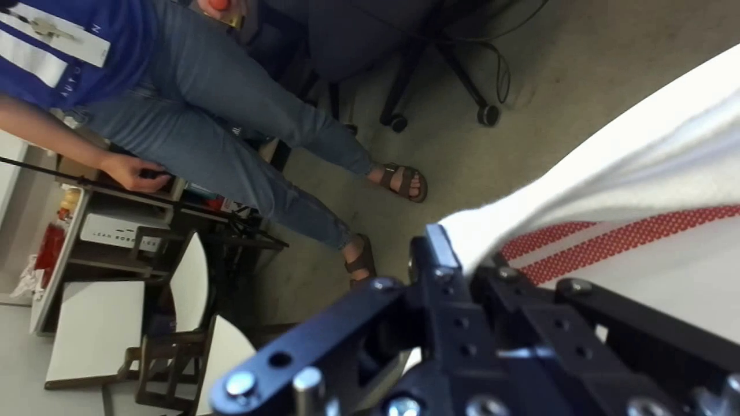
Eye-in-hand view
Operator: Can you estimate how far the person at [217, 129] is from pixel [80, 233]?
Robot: The direct distance between pixel [80, 233] and the person at [217, 129] works out to 0.70 metres.
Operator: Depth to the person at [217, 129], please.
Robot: The person at [217, 129] sits 1.05 metres from the camera.
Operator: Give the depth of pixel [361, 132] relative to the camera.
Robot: The camera is separated from pixel [361, 132] by 2.04 metres.
